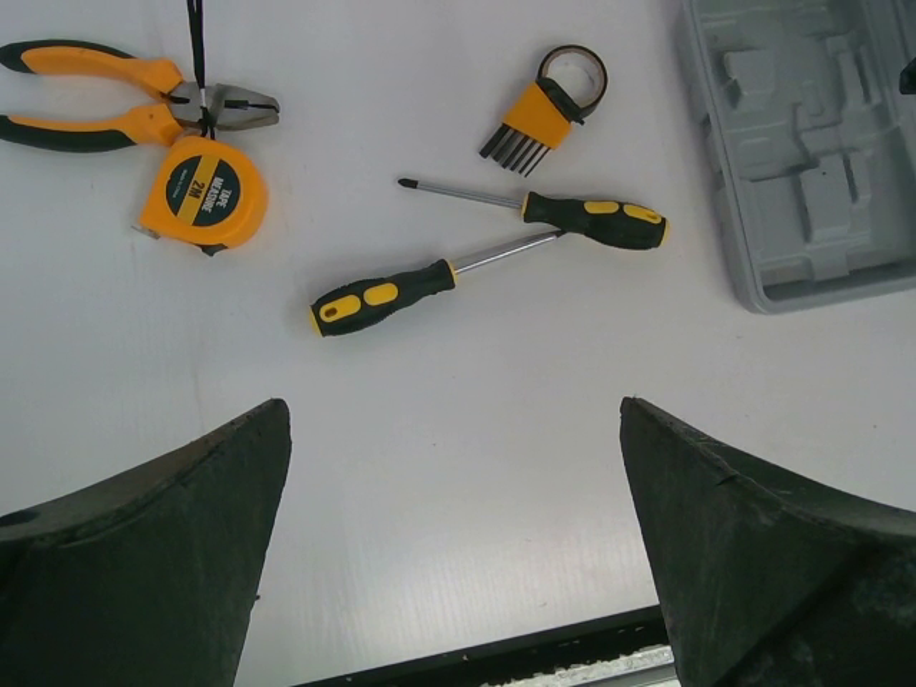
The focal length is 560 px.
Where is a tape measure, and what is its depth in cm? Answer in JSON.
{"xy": [208, 196], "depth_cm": 30.4}
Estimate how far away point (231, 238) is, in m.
0.31
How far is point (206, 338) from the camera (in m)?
0.32
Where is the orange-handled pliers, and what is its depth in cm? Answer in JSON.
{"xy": [236, 108], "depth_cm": 31.4}
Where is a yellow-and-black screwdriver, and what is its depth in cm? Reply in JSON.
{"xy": [361, 304], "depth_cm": 29.9}
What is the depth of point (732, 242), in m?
0.33
